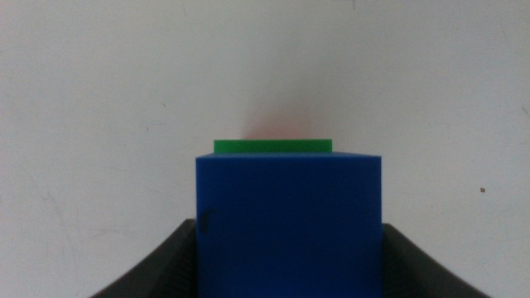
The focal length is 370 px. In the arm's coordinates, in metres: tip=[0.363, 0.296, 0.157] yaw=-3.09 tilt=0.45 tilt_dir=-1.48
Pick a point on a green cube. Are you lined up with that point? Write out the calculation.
Green cube: at (272, 146)
Going straight down, the gripper lands at: (282, 251)
Gap right in the image ~ -0.004 m
Gap up in the image ~ 0.048 m
Image right, in the arm's axes = (cos(yaw), sin(yaw)) = (cos(-3.09), sin(-3.09)) = (-0.999, -0.052)
Image up, in the arm's axes = (-sin(yaw), cos(yaw)) = (0.052, -0.999)
Move = gap right * image right + gap up * image up = -0.004 * (-0.999, -0.052) + 0.048 * (0.052, -0.999) = (0.006, -0.048) m
Goal = tip + move = (0.363, 0.296) + (0.006, -0.048) = (0.369, 0.248) m
Distance to move = sqrt(0.006**2 + (-0.048)**2) = 0.048 m
Lined up (within 0.02 m)? 0.048 >= 0.02, so no
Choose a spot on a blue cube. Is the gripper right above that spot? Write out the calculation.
Blue cube: at (288, 223)
Going straight down, the gripper lands at: (282, 251)
Gap right in the image ~ 0.002 m
Gap up in the image ~ 0.010 m
Image right, in the arm's axes = (cos(yaw), sin(yaw)) = (cos(-3.09), sin(-3.09)) = (-0.999, -0.052)
Image up, in the arm's axes = (-sin(yaw), cos(yaw)) = (0.052, -0.999)
Move = gap right * image right + gap up * image up = 0.002 * (-0.999, -0.052) + 0.010 * (0.052, -0.999) = (-0.001, -0.010) m
Goal = tip + move = (0.363, 0.296) + (-0.001, -0.010) = (0.362, 0.286) m
Distance to move = sqrt((-0.001)**2 + (-0.010)**2) = 0.010 m
Lined up (within 0.02 m)? 0.010 < 0.02, so yes
